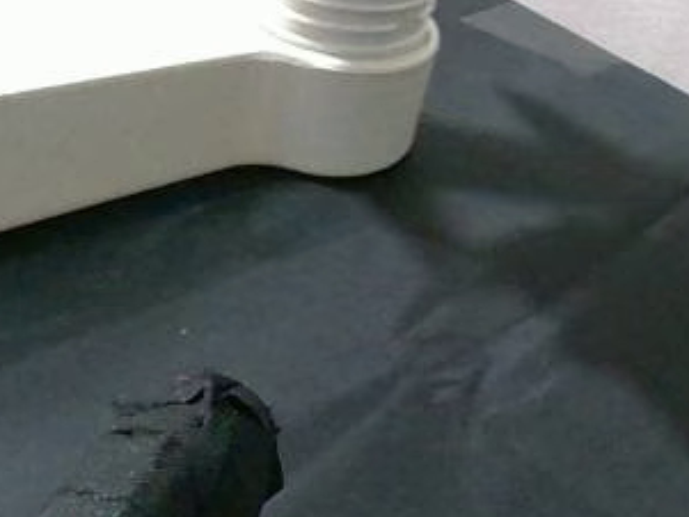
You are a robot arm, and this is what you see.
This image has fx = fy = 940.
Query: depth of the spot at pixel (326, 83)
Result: around 29.2 cm
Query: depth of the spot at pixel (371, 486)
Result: around 21.9 cm
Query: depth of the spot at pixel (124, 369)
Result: around 23.8 cm
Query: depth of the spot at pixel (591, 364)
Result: around 26.1 cm
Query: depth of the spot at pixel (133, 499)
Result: around 7.6 cm
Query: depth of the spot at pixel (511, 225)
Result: around 31.2 cm
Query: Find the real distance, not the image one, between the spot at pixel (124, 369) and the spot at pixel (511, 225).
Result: around 13.8 cm
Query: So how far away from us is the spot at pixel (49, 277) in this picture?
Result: around 25.9 cm
